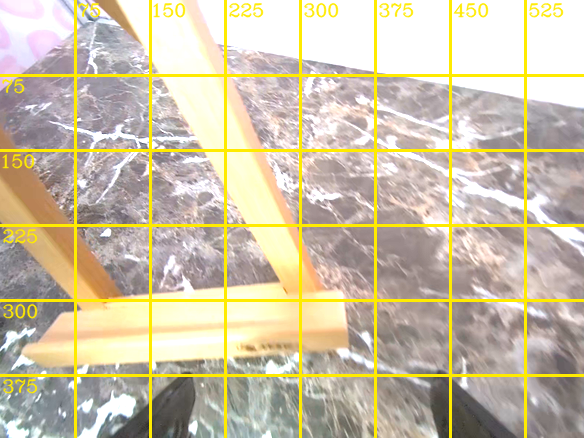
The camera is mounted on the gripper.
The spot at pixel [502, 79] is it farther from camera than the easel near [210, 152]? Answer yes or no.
Yes.
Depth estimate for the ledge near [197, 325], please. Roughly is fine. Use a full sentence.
The estimated depth of the ledge near [197, 325] from the camera is 15cm.
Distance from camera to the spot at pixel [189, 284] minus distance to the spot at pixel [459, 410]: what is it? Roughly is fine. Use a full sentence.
The additional distance from the camera to the spot at pixel [189, 284], beyond the spot at pixel [459, 410], is 15cm.
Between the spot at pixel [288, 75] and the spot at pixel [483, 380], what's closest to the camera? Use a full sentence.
Of the spot at pixel [288, 75] and the spot at pixel [483, 380], nearest the camera position is the spot at pixel [483, 380].
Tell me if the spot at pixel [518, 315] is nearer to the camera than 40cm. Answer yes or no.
Yes.
